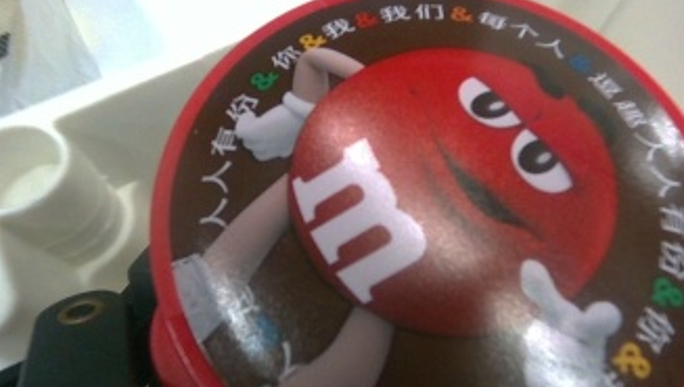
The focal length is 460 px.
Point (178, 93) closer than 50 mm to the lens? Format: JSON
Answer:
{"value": false}
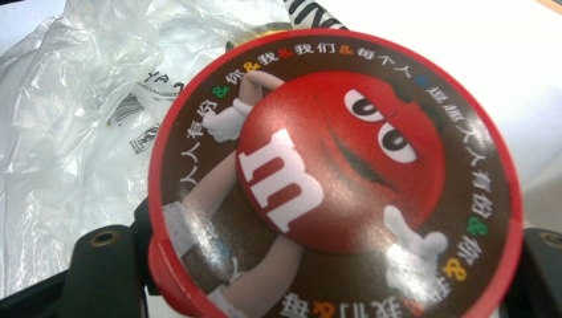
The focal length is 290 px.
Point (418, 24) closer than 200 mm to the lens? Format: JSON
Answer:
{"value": false}
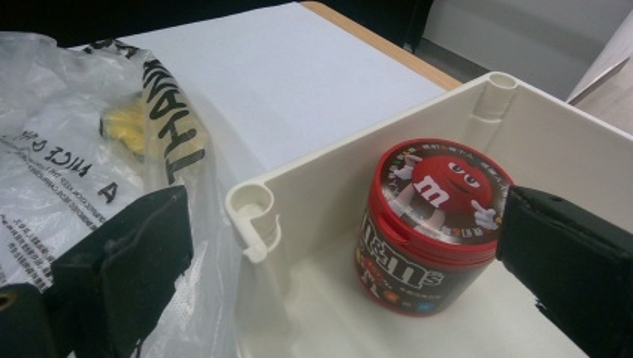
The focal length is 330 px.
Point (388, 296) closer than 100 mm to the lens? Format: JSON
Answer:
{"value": false}
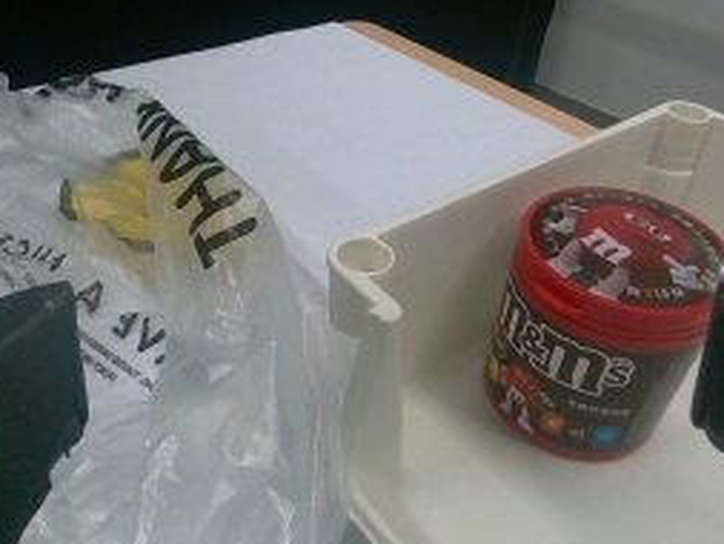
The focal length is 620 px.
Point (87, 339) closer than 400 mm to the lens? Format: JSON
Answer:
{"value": true}
